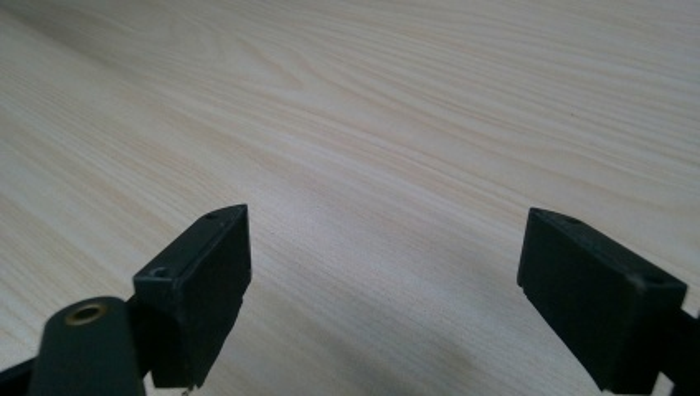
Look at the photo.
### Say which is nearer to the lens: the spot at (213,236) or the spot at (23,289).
the spot at (213,236)

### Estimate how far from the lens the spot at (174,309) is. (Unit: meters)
0.062 m

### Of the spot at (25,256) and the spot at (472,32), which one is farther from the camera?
the spot at (472,32)

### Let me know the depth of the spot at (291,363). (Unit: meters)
0.122 m

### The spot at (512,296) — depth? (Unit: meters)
0.136 m

